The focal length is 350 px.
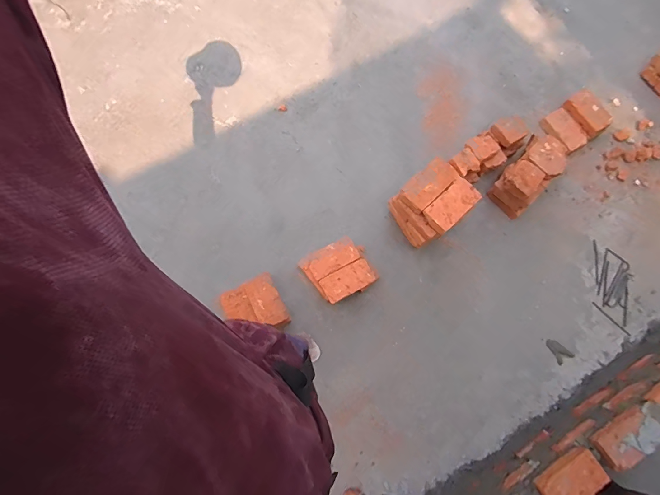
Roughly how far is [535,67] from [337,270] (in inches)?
53.36

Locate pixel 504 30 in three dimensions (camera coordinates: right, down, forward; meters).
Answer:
(0.847, -1.053, 1.715)

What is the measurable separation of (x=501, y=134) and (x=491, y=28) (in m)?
0.690

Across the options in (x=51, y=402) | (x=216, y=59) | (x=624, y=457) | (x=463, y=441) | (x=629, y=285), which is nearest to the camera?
(x=51, y=402)

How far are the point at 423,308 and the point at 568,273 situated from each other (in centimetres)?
64.1

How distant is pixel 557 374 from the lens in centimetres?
138.0

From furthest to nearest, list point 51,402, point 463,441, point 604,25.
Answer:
point 604,25, point 463,441, point 51,402

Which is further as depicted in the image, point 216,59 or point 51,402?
point 216,59

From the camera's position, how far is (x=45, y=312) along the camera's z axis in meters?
0.134

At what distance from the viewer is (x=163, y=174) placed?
1.459 meters

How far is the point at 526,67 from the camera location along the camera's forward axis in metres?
1.660

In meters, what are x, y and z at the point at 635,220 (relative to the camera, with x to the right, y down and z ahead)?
(1.305, -0.117, 1.507)

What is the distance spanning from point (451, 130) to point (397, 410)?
4.010ft

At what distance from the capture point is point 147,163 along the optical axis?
1472mm

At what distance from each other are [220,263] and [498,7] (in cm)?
182.8

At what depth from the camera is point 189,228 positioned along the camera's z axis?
1.405 m

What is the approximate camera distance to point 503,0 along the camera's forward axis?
5.828ft

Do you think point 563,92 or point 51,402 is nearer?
point 51,402

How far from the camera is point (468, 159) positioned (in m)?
1.419

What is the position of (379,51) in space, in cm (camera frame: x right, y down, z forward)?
(23.6, -93.7, 168.4)

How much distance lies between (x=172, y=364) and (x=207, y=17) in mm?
2006

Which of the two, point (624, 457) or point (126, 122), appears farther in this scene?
point (126, 122)

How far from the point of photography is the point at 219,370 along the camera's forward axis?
0.771 feet
